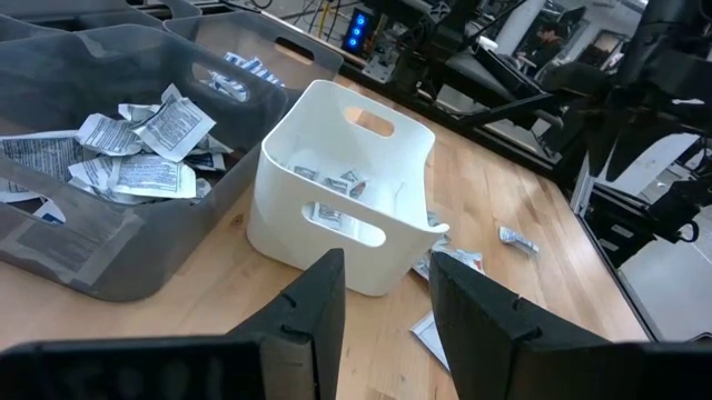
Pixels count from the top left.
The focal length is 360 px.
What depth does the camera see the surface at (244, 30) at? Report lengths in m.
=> roughly 0.462m
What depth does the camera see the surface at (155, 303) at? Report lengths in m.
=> roughly 0.209m
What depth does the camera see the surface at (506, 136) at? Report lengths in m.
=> roughly 0.755m
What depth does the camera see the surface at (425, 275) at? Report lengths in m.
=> roughly 0.319m
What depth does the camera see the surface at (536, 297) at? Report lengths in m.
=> roughly 0.376m
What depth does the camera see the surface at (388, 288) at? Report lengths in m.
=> roughly 0.278m
